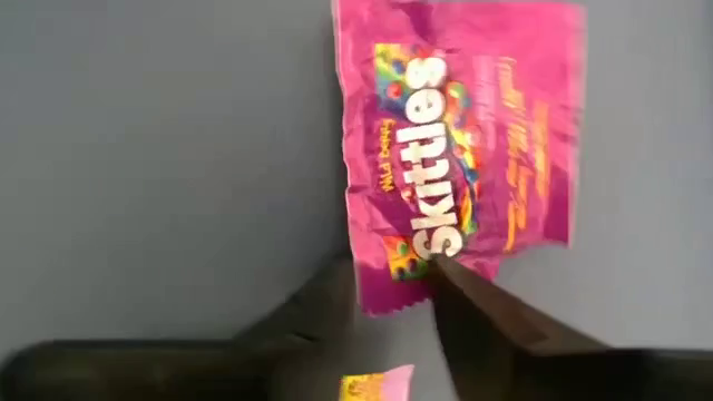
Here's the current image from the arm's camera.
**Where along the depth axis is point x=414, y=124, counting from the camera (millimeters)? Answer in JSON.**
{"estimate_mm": 93}

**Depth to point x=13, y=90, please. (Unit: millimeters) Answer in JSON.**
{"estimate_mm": 83}

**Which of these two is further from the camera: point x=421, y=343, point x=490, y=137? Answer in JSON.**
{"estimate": "point x=421, y=343"}

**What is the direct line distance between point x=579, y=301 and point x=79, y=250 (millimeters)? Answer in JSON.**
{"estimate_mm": 159}

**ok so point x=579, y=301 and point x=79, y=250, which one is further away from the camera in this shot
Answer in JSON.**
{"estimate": "point x=579, y=301"}

